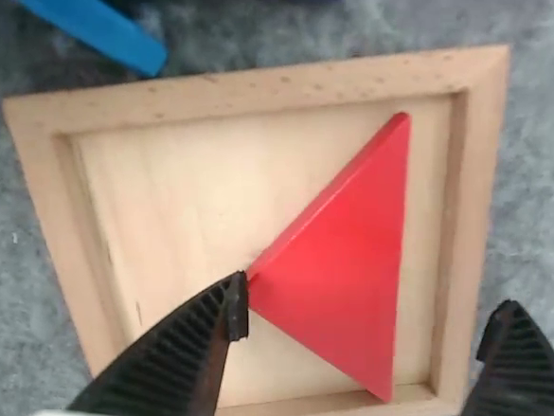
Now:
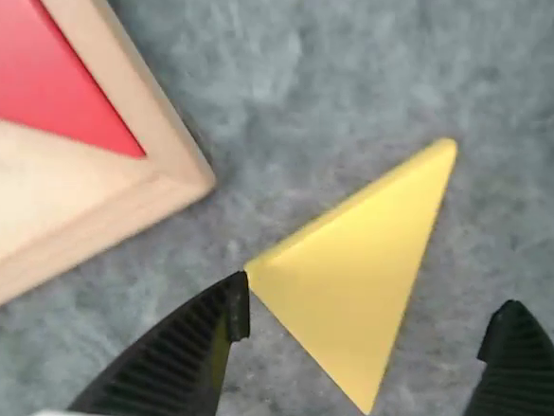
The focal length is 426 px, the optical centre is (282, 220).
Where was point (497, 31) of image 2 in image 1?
out of view
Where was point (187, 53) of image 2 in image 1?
hidden
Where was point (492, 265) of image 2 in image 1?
out of view
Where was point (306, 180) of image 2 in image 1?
hidden
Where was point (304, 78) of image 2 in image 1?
hidden
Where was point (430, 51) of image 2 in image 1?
out of view
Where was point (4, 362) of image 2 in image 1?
out of view
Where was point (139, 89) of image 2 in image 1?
[469, 348]
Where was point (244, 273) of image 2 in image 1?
on the gripper
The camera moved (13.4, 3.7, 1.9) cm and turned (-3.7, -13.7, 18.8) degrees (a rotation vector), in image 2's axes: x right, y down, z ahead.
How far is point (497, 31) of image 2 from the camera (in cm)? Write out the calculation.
Same point in image 1: out of view, so can't triangulate
Depth ≈ 10.3 cm
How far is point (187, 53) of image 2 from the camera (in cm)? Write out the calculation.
Same point in image 1: hidden, so can't triangulate
Depth ≈ 10.6 cm
